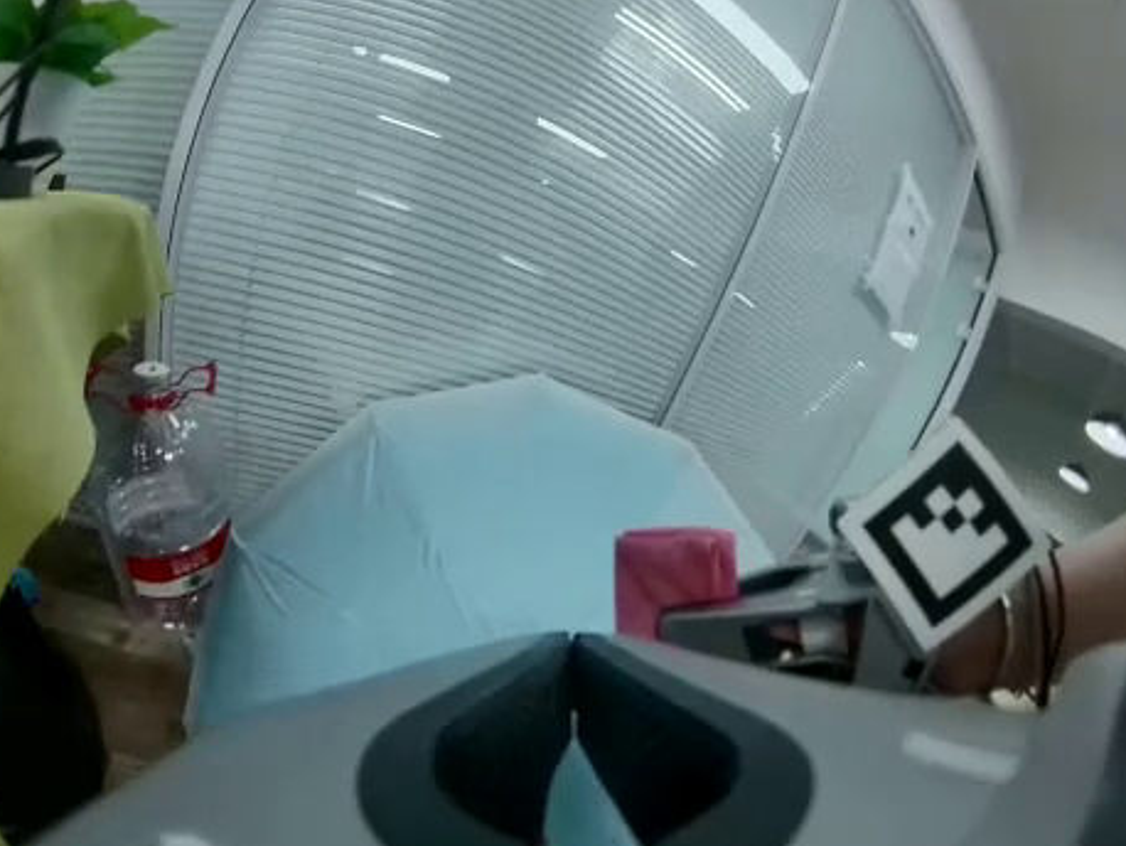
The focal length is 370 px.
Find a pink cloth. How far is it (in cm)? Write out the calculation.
Location: (677, 574)
Edges: (615, 584), (738, 584)
Size in the image = 738 - 615 = 123 px
Actual size ~ 7.4 cm
Depth = focal length * actual size / size in the image = 370 * 7.4 / 123 = 22.3 cm
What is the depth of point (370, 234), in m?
0.549
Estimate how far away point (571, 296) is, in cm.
72.7
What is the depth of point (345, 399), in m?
0.669
